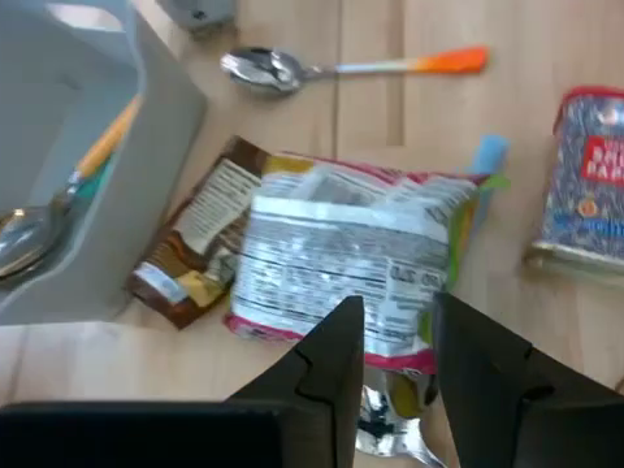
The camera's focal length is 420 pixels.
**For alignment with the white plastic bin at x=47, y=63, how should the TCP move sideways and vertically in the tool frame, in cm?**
left by 24.0 centimetres; up by 7.2 centimetres

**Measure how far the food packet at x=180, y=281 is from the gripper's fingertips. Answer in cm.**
16.8 centimetres

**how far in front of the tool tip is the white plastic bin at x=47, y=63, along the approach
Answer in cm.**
23.4 centimetres

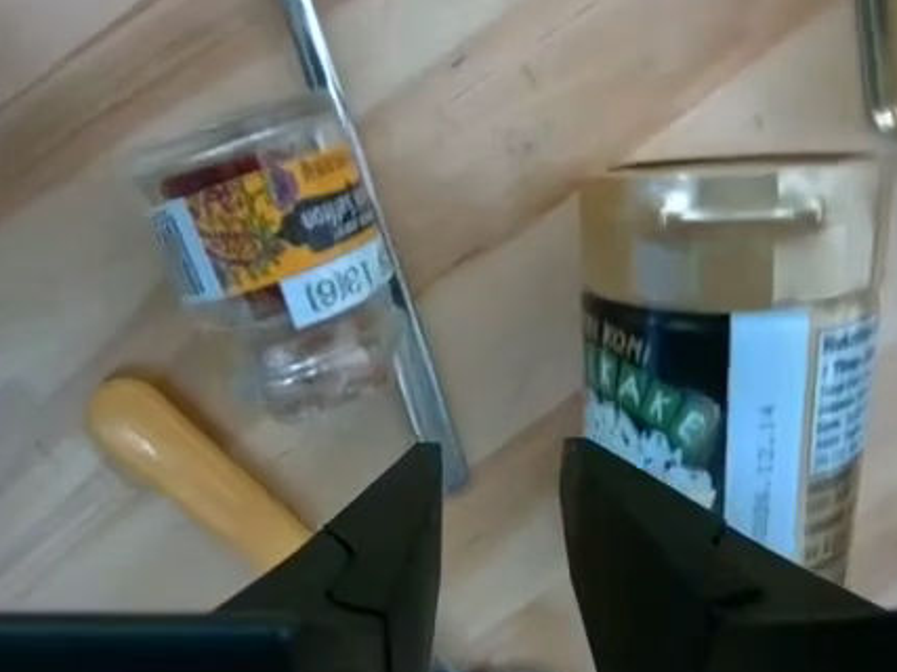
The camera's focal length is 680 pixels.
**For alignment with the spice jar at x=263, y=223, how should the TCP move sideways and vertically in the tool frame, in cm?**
left by 4.0 centimetres; up by 3.6 centimetres

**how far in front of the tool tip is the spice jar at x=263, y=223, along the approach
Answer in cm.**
1.8 centimetres

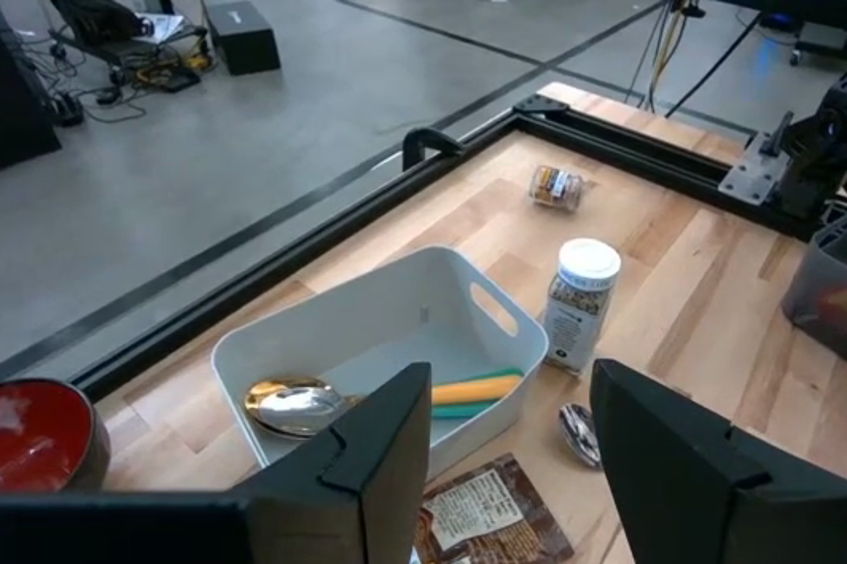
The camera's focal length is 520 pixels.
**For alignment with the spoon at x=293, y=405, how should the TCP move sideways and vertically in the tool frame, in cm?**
left by 13.1 centimetres; down by 14.2 centimetres

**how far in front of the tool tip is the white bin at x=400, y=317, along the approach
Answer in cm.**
30.5 centimetres

